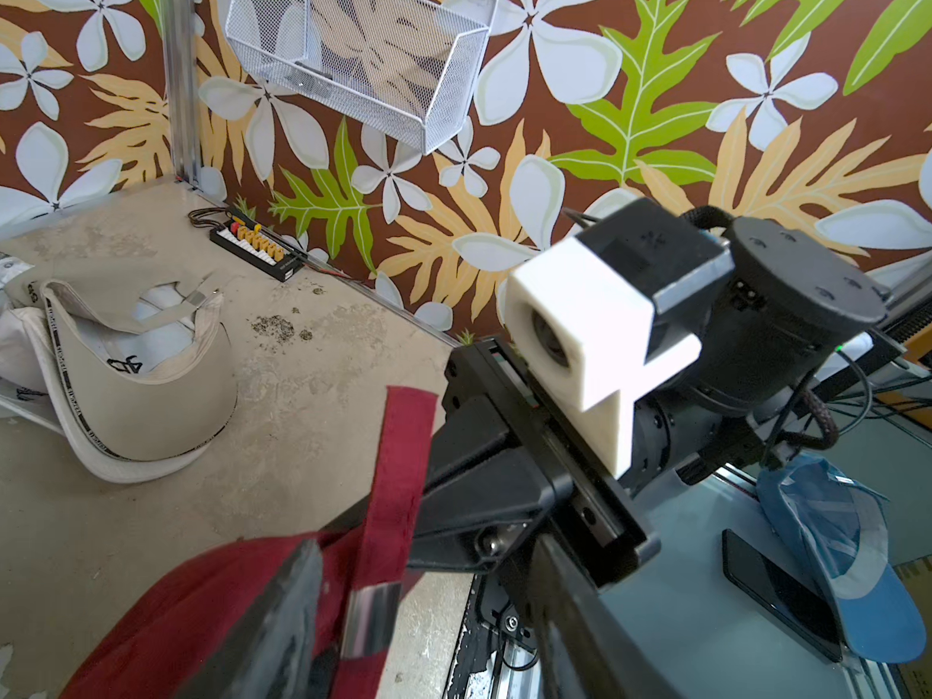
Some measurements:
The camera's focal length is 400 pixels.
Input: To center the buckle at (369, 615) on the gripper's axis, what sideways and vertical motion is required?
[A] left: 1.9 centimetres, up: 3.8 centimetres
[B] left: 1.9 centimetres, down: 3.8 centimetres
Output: [B] left: 1.9 centimetres, down: 3.8 centimetres
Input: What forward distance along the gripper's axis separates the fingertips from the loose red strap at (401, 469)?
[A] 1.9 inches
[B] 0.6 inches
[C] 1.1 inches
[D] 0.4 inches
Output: [C] 1.1 inches
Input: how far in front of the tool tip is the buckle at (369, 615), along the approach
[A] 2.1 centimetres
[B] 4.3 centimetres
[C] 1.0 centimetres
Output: [C] 1.0 centimetres
